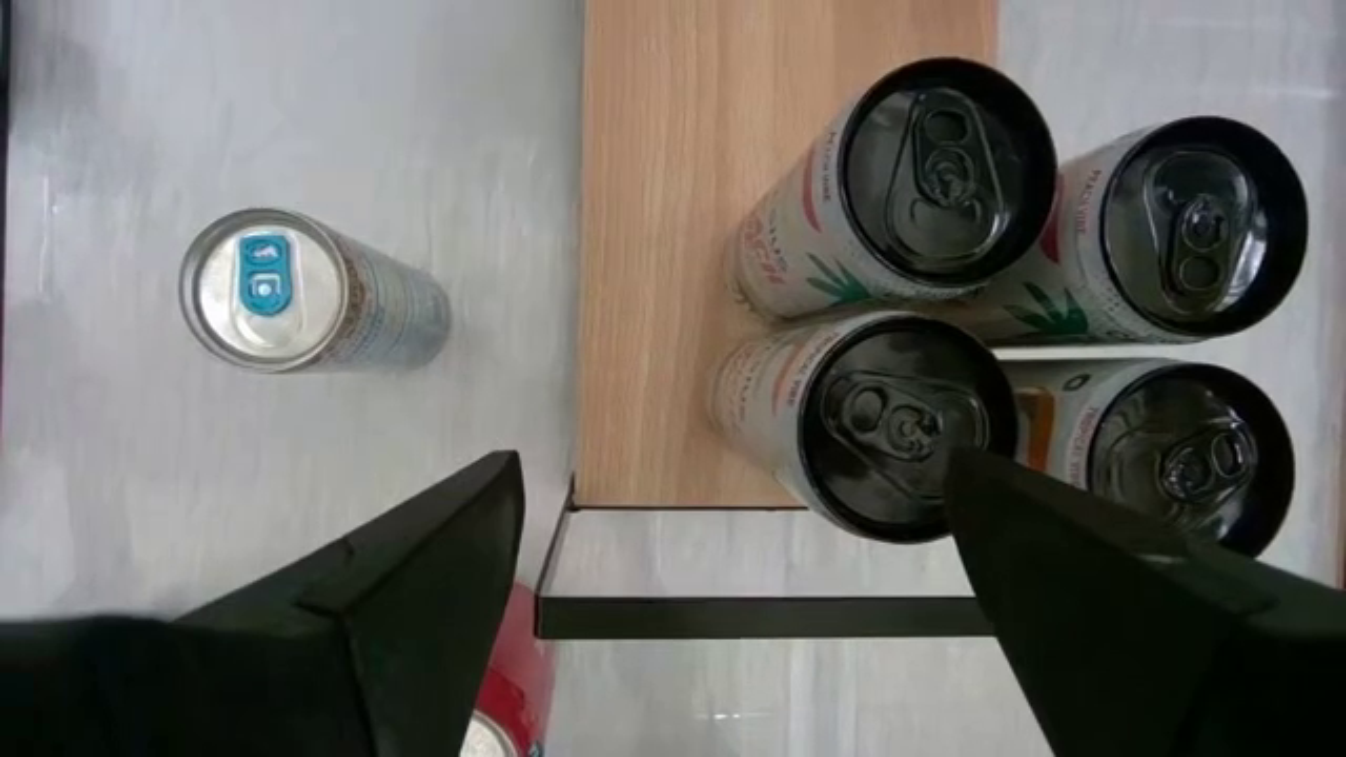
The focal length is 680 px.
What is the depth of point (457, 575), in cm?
7.8
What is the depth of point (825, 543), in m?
0.37
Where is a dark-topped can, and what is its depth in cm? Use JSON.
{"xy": [852, 398], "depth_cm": 16.1}
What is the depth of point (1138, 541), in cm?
7.9
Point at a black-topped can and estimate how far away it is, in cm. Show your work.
Location: (1166, 261)
Edges: (1122, 136), (1125, 340)
Size in pixels = sqrt((1125 - 1122)^2 + (340 - 136)^2) = 204 px
Physical size ≈ 5.1 cm
Depth = focal length * physical size / size in pixels = 680 * 5.1 / 204 = 17.0 cm
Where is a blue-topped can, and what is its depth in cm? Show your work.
Location: (301, 303)
Edges: (315, 221), (315, 369)
Size in pixels = 369 - 221 = 148 px
Physical size ≈ 4.7 cm
Depth = focal length * physical size / size in pixels = 680 * 4.7 / 148 = 21.6 cm
